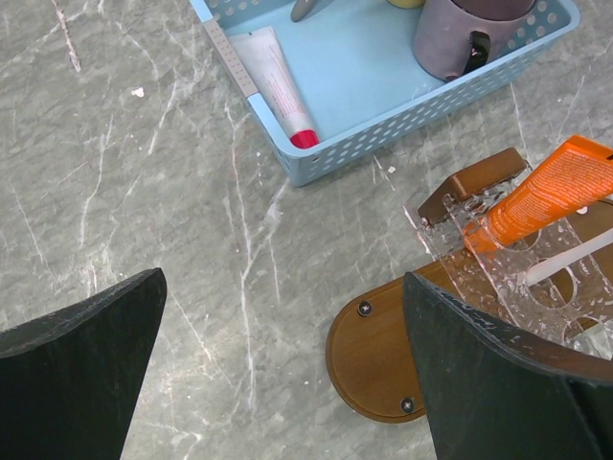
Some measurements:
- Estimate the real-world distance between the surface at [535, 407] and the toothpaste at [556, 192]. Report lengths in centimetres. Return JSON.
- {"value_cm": 21.4}
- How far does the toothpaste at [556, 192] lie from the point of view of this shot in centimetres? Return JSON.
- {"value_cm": 24.4}
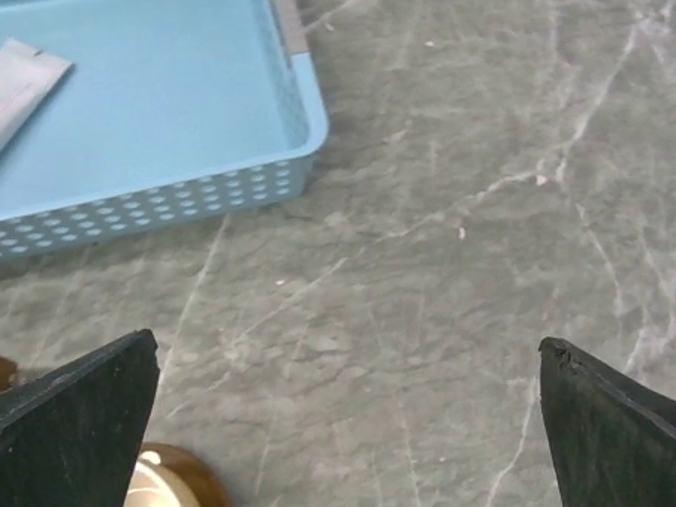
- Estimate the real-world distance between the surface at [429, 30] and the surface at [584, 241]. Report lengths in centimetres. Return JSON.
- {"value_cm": 19.9}
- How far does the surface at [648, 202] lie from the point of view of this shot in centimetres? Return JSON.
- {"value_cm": 46.8}
